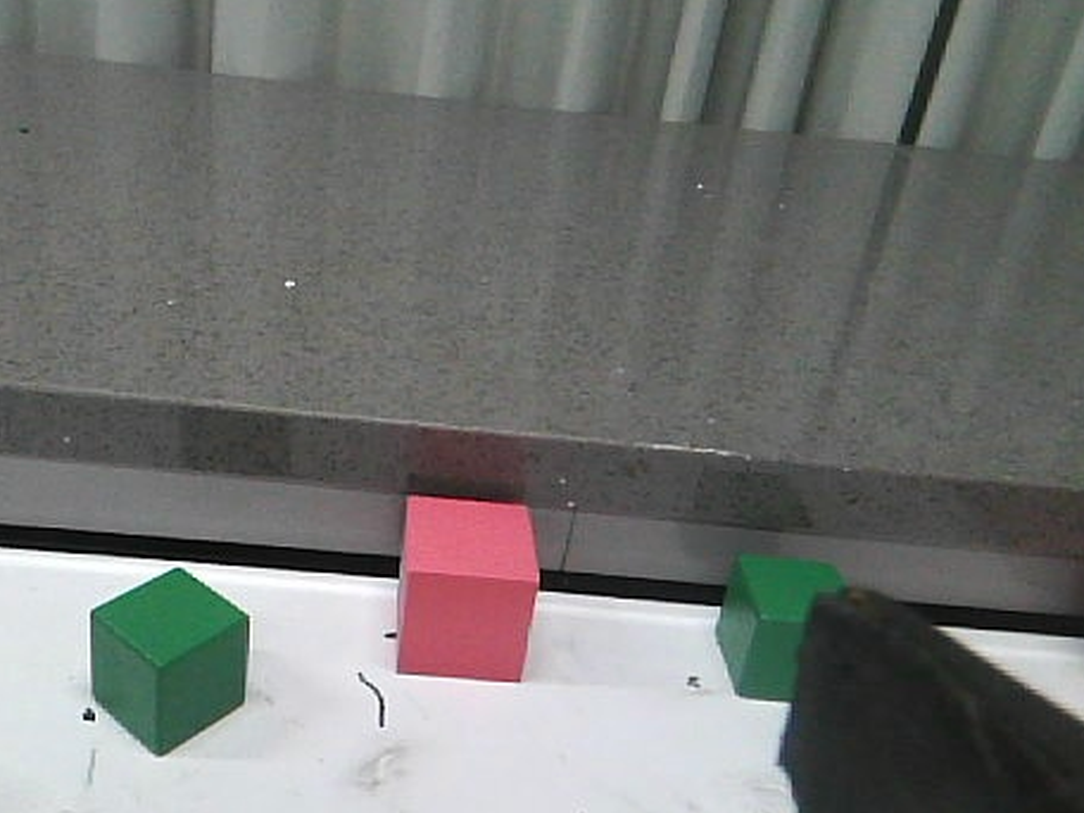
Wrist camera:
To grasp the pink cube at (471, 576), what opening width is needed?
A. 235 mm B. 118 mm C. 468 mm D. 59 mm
D
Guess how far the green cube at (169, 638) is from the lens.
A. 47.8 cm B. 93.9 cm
A
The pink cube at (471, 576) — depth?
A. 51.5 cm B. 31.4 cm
A
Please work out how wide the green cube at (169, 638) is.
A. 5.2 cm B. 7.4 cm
B
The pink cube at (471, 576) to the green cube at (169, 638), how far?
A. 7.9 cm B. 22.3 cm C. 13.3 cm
C
